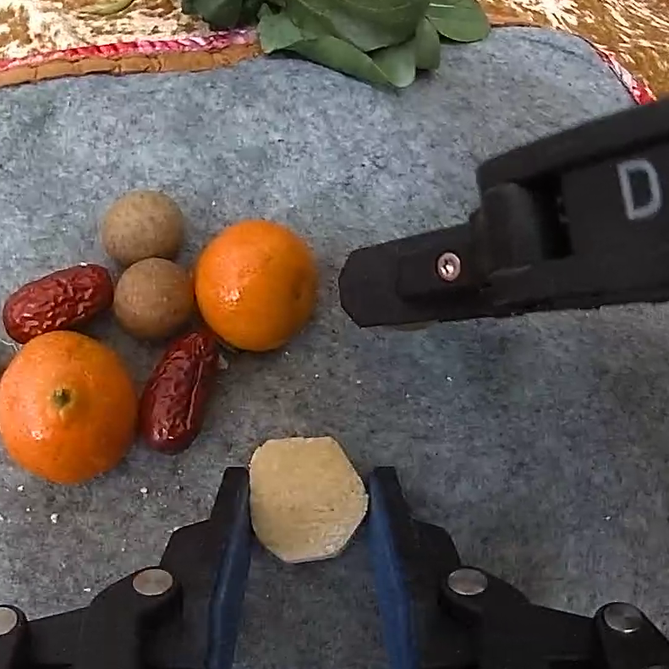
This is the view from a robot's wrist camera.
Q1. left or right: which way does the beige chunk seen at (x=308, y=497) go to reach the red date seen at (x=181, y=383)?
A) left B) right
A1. A) left

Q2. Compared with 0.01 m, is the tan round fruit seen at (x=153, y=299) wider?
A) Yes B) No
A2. A) Yes

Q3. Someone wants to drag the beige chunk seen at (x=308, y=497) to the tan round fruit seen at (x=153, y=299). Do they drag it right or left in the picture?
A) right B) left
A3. B) left

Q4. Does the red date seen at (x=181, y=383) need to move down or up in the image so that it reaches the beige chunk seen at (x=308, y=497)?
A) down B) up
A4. A) down

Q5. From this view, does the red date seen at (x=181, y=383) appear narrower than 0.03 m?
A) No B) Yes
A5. B) Yes

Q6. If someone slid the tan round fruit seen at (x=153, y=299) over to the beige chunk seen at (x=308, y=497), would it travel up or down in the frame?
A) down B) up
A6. A) down

